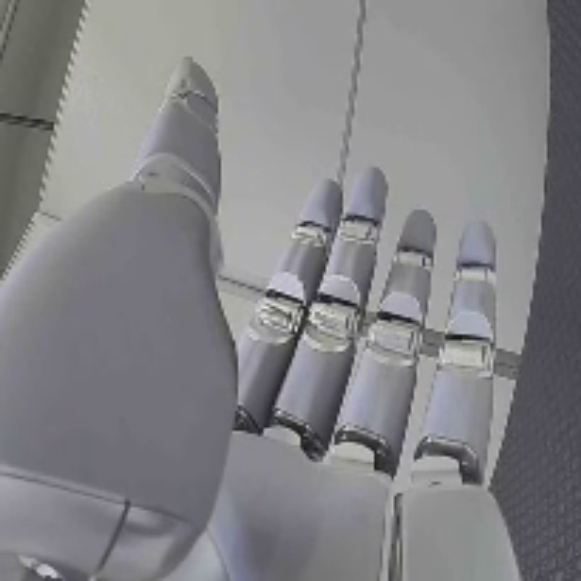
Of the surface at <126, 111> and the surface at <55, 49>, the one in front from the camera's view is the surface at <126, 111>.
From the camera's viewpoint, the closer of the surface at <52, 182> and the surface at <435, 94> is the surface at <435, 94>.
The camera sees the surface at <389, 35> at a depth of 833 mm.
